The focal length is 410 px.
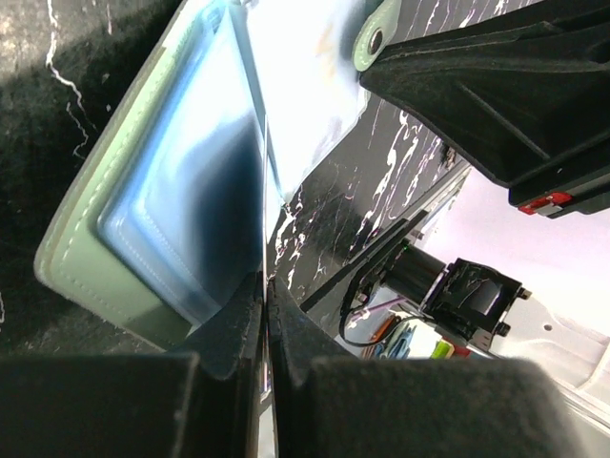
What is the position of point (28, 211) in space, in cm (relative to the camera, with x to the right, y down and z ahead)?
(-6.8, -0.4, 9.5)

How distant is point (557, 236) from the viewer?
684mm

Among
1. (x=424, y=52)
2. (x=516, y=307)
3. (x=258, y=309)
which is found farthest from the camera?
(x=516, y=307)

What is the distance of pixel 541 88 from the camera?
0.158 metres

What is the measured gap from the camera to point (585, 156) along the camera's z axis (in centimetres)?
16.0

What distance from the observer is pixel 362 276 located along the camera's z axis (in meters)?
0.448

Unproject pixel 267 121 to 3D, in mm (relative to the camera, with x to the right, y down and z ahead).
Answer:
(-13, -36, 139)

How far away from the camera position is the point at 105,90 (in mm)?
96

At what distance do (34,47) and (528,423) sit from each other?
0.327 ft

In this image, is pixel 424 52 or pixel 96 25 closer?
pixel 96 25

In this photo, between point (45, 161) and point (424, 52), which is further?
point (424, 52)

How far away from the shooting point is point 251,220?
0.140 metres

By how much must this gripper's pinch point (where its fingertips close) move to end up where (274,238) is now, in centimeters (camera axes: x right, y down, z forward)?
(-0.2, -1.4, 7.5)

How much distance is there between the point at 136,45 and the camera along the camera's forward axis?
0.321ft

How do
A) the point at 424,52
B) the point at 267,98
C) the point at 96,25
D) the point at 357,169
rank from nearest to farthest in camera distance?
the point at 96,25, the point at 267,98, the point at 424,52, the point at 357,169

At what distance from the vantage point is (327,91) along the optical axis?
0.551 feet

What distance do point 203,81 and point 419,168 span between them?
35.6cm

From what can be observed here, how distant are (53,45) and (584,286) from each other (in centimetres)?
79.5

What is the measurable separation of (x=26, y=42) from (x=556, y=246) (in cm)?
76.8

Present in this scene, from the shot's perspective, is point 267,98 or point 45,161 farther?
point 267,98

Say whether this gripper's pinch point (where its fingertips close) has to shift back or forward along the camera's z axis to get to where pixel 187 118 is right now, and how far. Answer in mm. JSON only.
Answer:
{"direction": "back", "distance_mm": 46}

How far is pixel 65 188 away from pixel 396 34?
18.5 centimetres

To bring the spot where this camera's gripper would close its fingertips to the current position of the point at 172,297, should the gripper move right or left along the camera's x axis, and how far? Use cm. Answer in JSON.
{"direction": "left", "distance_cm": 2.1}

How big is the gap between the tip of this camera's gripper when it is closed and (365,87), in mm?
94

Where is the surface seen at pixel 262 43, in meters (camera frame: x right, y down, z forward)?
(-0.013, -0.055, 0.121)

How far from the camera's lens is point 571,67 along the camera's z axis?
13.9 cm

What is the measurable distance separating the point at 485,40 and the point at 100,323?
6.73 inches
